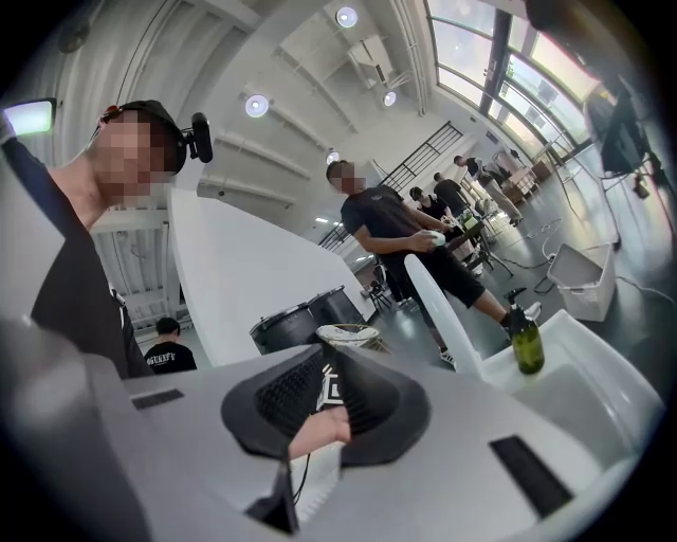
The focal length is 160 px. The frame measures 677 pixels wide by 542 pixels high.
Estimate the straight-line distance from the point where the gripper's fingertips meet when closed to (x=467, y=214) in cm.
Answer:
184.5

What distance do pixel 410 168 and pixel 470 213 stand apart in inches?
200.87

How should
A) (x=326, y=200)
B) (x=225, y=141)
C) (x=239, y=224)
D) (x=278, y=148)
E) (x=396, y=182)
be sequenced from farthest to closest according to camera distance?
(x=326, y=200), (x=396, y=182), (x=278, y=148), (x=225, y=141), (x=239, y=224)

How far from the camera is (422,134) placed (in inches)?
170.39

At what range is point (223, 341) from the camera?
28.20 inches

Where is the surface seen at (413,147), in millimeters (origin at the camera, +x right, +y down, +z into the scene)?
(3000, -4538, 4660)

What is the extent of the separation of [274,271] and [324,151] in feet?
19.551

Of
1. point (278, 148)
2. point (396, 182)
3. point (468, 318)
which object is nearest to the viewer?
point (468, 318)

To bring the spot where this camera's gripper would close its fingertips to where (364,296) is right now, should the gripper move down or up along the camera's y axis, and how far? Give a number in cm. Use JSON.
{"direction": "down", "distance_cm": 63.1}

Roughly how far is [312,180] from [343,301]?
6.587 metres

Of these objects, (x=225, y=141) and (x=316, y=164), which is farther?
(x=316, y=164)

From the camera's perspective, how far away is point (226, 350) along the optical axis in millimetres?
699

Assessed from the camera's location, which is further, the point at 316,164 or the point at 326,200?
the point at 326,200

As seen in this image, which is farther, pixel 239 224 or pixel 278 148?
pixel 278 148

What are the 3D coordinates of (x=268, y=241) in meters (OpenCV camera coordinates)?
(-1.178, -0.534, 2.826)

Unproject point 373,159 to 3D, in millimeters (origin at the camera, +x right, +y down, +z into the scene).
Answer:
(1752, -4622, 5735)

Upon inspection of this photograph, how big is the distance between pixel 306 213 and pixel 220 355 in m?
8.215

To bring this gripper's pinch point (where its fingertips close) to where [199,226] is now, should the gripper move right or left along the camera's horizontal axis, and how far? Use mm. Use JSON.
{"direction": "left", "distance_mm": 996}

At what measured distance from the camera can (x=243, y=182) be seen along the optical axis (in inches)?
194.65

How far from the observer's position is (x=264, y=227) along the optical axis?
10.142 feet

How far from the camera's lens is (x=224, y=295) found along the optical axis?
0.872 m

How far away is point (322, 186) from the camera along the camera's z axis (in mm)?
7268

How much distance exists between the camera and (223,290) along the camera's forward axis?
887 millimetres

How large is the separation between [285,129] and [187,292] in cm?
590.9

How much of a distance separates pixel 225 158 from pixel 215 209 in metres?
3.004

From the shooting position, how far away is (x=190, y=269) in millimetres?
786

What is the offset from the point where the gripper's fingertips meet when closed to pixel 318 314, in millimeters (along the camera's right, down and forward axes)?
(-145, 471, 1743)
